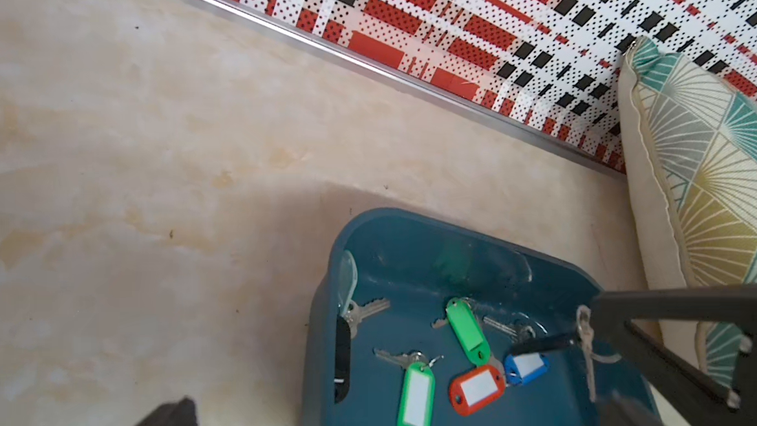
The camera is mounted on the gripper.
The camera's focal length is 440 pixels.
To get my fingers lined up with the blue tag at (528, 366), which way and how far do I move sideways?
Something like 10.6cm right.
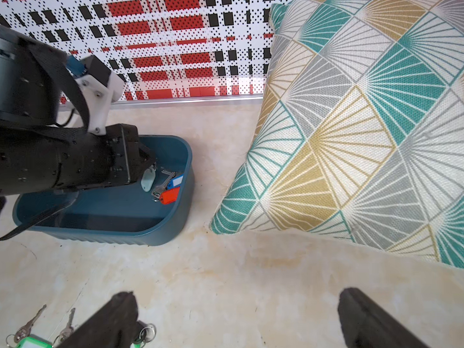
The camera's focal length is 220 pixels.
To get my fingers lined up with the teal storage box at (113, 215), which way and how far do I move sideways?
Something like 20.6cm left.
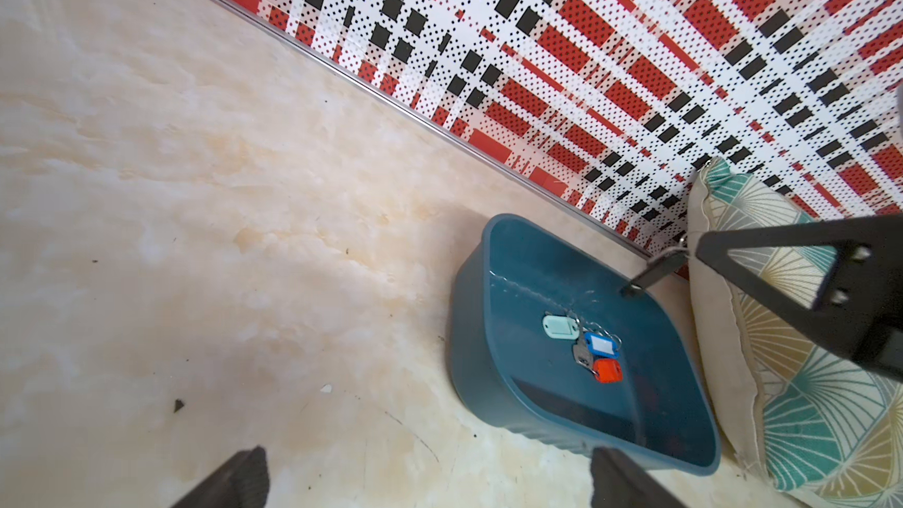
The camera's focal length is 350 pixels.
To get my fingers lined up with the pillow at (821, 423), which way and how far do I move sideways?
Something like 34.7cm right.
